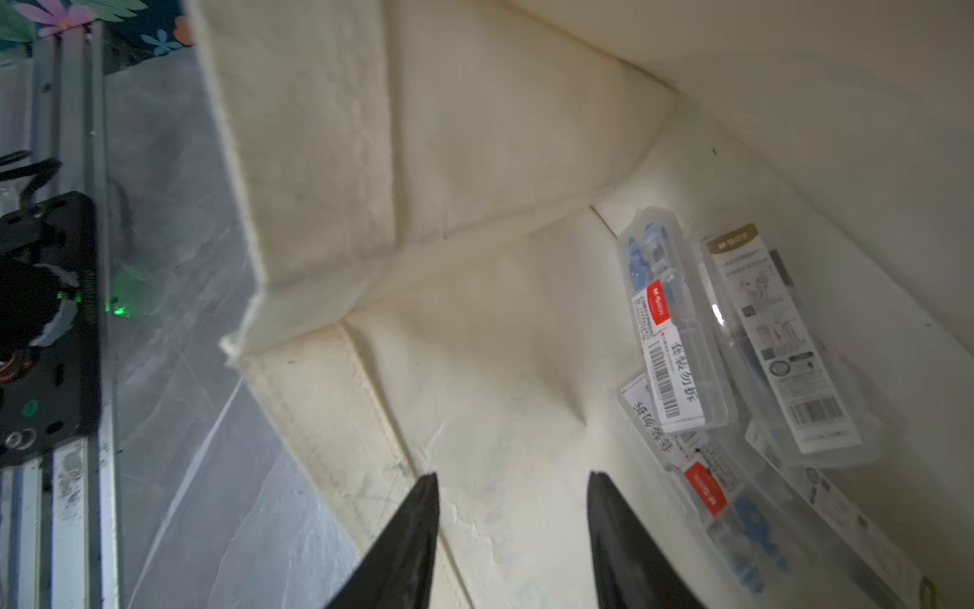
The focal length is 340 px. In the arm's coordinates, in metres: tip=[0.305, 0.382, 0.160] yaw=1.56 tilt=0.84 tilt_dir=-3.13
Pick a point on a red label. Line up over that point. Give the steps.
Red label: at (658, 300)
Going straight down, the gripper lands at: (503, 464)
Gap right in the image ≈ 0.080 m
Gap up in the image ≈ 0.078 m
Image right, in the arm's axes = (cos(yaw), sin(yaw)) = (cos(1.56), sin(1.56)) = (0.011, 1.000)
Image up, in the arm's axes = (-sin(yaw), cos(yaw)) = (-1.000, 0.011)
Move = gap right · image right + gap up · image up = 0.080 · (0.011, 1.000) + 0.078 · (-1.000, 0.011) = (-0.077, 0.081) m
Goal = tip + move = (0.305, 0.382) + (-0.077, 0.081) = (0.228, 0.463) m
Length of the move = √((-0.077)² + 0.081²) = 0.112 m
Lined up before the move (within 0.02 m)? 0.112 ≥ 0.02, so no
